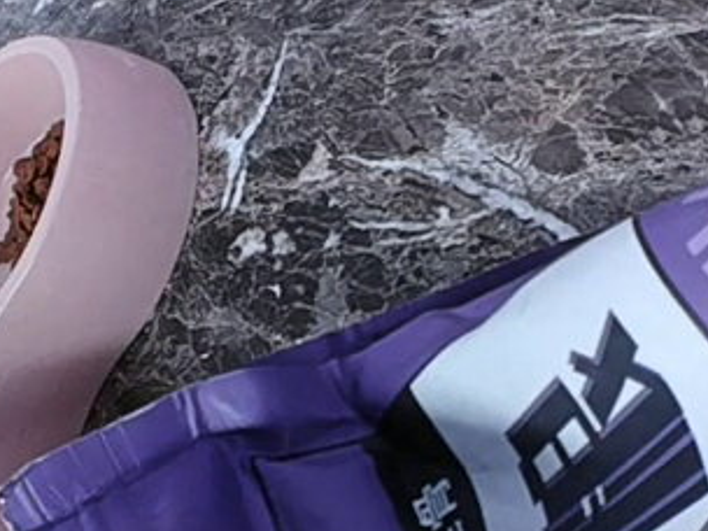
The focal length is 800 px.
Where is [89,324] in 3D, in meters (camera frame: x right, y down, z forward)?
(-0.097, 0.020, 0.283)

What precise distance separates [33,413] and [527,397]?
229 mm

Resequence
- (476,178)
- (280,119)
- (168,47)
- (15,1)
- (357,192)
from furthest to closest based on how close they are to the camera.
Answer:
(15,1)
(168,47)
(280,119)
(357,192)
(476,178)

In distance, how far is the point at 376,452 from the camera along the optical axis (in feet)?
0.42

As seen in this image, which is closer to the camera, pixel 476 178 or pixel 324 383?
pixel 324 383

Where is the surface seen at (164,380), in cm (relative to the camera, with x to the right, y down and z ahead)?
(-6.9, 4.0, 28.1)

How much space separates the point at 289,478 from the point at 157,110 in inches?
8.42

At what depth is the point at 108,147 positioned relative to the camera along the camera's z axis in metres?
0.28

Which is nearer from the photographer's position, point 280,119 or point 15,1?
point 280,119

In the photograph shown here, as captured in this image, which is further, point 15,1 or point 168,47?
point 15,1

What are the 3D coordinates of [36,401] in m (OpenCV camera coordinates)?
(-0.119, 0.048, 0.280)

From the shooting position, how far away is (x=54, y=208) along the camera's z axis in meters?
0.26

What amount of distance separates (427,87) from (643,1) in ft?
0.25

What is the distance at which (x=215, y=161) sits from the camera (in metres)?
0.30

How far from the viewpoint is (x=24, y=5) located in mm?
435

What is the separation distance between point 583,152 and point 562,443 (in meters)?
0.14

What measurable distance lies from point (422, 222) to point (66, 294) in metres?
0.13

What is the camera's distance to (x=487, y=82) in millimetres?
247

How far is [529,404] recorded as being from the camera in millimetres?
107

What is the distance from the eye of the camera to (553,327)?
0.11m

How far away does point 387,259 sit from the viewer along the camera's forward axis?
0.25 meters

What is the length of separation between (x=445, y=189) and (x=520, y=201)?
0.082 ft

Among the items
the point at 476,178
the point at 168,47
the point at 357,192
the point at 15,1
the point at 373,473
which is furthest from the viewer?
the point at 15,1
